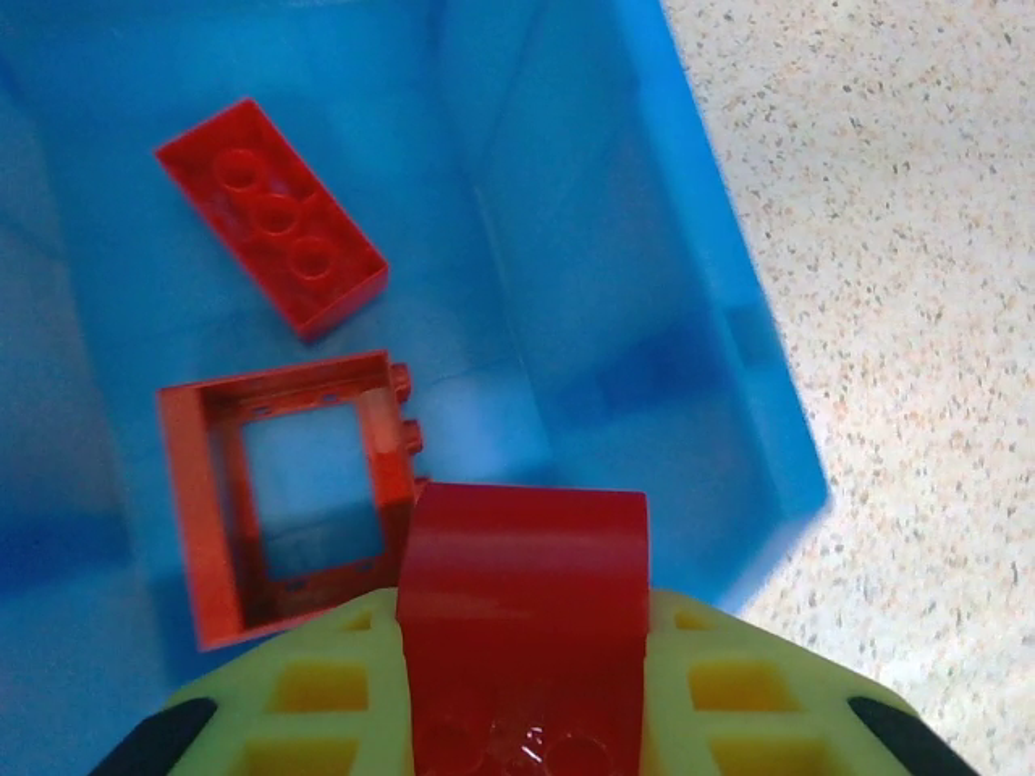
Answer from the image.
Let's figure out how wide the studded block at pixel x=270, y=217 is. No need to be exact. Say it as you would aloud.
Three centimetres.
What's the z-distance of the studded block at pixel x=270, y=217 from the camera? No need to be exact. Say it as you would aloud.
Eighteen centimetres.
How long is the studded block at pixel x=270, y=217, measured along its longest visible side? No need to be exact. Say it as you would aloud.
Six centimetres.
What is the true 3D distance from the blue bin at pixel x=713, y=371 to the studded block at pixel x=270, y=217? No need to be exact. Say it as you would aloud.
Thirteen centimetres.
